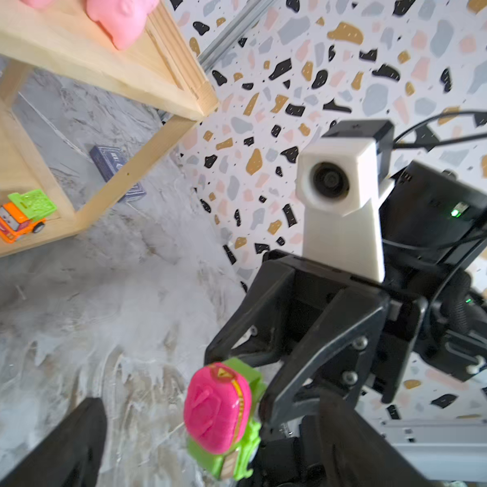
How should I move — left/right, up/down — so the gripper aims at the toy truck at (17,218)? left 0.170 m, up 0.005 m
How much reach is still needed along the approach axis to get level with the toy truck at (17,218)? ~0.165 m
